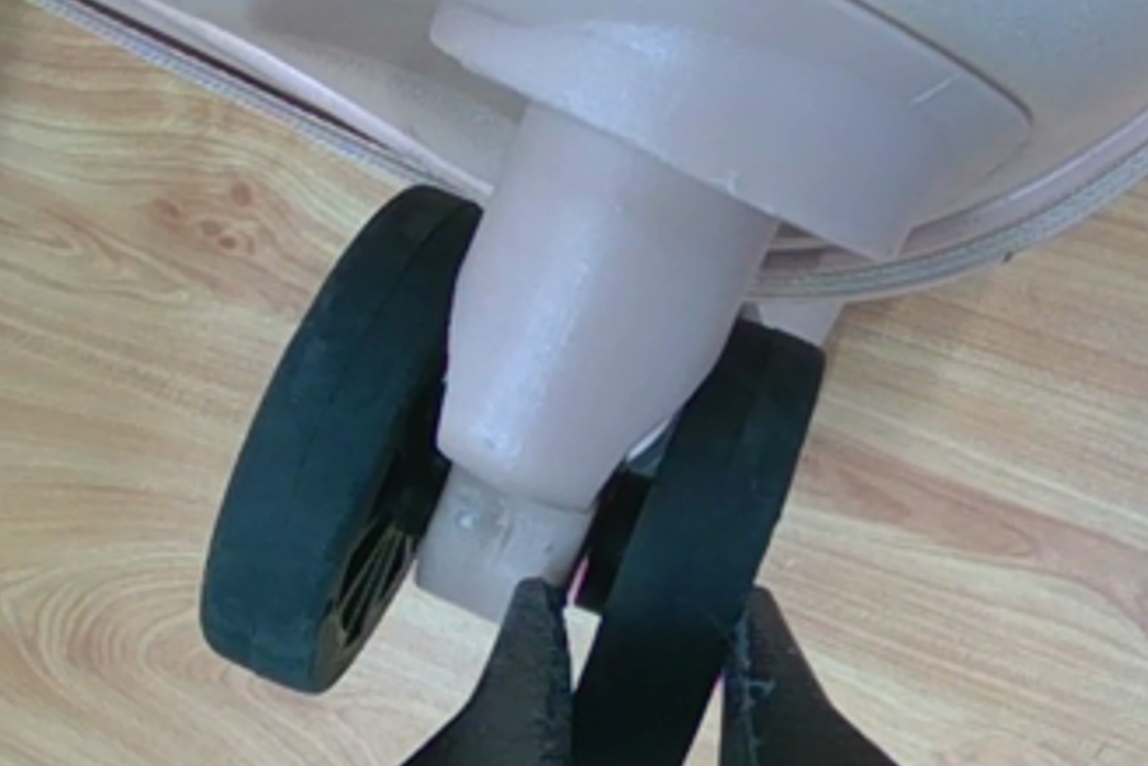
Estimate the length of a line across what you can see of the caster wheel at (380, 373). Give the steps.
Real size ≈ 4.9 cm
Endpoints: (255, 673), (455, 196)
Size in pixels = √((455 - 255)² + (673 - 196)²) = 517 px
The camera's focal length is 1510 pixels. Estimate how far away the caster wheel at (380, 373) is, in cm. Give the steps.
Distance from the camera = focal length × real size / size in pixels = 1510 × 4.9 / 517 = 14.3 cm
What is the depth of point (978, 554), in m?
0.32
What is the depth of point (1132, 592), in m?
0.32
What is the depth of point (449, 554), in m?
0.14
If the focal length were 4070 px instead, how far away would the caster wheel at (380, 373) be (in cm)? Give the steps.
Distance from the camera = focal length × real size / size in pixels = 4070 × 4.9 / 517 = 38.6 cm
